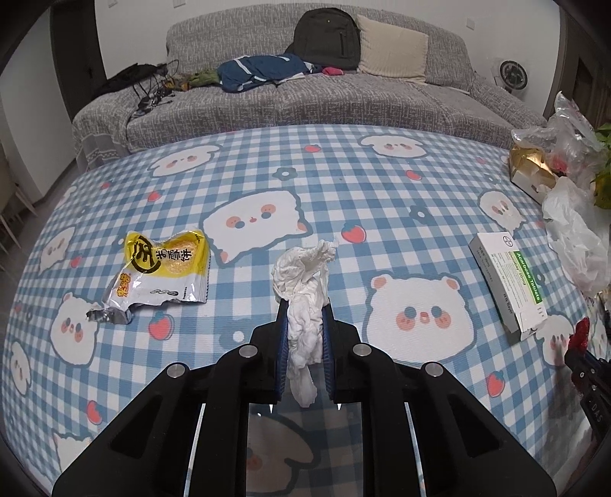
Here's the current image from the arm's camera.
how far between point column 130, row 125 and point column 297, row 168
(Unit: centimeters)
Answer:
85.4 cm.
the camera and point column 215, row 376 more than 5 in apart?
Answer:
Nope.
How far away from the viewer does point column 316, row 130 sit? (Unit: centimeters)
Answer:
35.3 cm.
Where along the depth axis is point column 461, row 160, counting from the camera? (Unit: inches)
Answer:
12.6 in.
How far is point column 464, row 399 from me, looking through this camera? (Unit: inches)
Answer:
1.8 in.
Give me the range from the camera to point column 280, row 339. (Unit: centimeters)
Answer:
8.4 cm.
